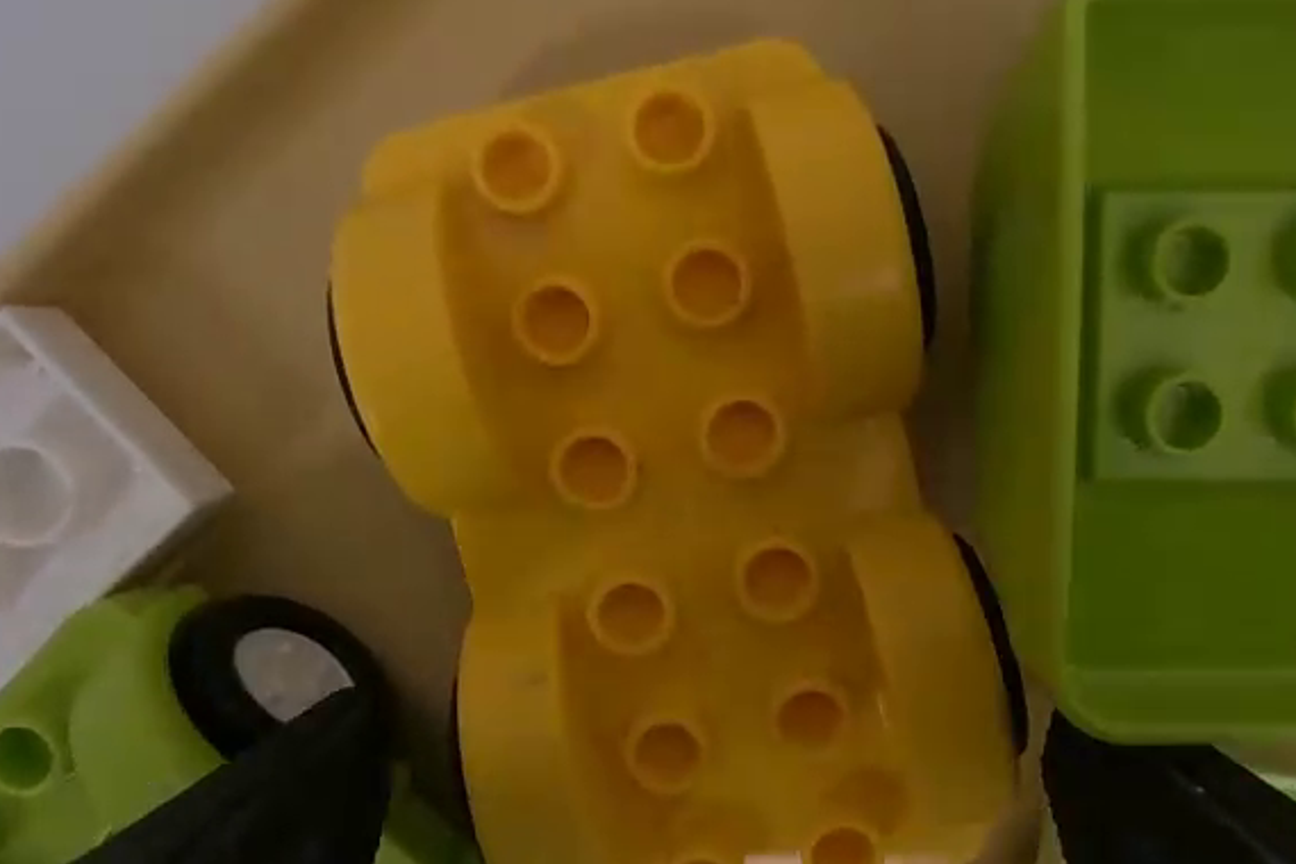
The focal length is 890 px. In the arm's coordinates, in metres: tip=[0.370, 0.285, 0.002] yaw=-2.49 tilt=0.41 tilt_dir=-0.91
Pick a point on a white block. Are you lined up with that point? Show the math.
White block: pixel (71, 480)
Where the gripper would land: (717, 730)
Offset right in the image ≈ -0.078 m
Offset up in the image ≈ 0.025 m
Image right, in the arm's axes = (cos(yaw), sin(yaw)) = (cos(-2.49), sin(-2.49)) = (-0.795, -0.606)
Image up, in the arm's axes = (-sin(yaw), cos(yaw)) = (0.606, -0.795)
Move = offset right × image right + offset up × image up = -0.078 × (-0.795, -0.606) + 0.025 × (0.606, -0.795) = (0.077, 0.027) m
Goal = tip + move = (0.370, 0.285) + (0.077, 0.027) = (0.447, 0.312) m
Distance to move = √(0.077² + 0.027²) = 0.082 m
Lined up (within 0.02 m)? 0.082 ≥ 0.02, so no
